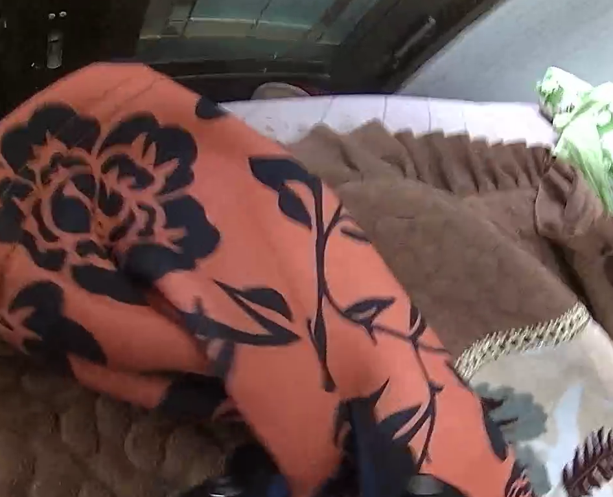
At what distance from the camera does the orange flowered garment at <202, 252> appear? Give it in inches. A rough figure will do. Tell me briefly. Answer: Looks like 3 inches.
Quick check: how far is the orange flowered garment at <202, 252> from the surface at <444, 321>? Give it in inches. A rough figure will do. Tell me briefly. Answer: About 5 inches apart.
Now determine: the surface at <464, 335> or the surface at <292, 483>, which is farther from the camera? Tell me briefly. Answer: The surface at <464, 335> sits farther back.
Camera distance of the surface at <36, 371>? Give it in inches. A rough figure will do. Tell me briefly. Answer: 3 inches, roughly.
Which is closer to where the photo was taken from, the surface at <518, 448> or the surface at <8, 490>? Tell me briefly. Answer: The closer one is the surface at <8, 490>.
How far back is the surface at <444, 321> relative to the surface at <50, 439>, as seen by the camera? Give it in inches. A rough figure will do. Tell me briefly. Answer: The gap is 4 inches.
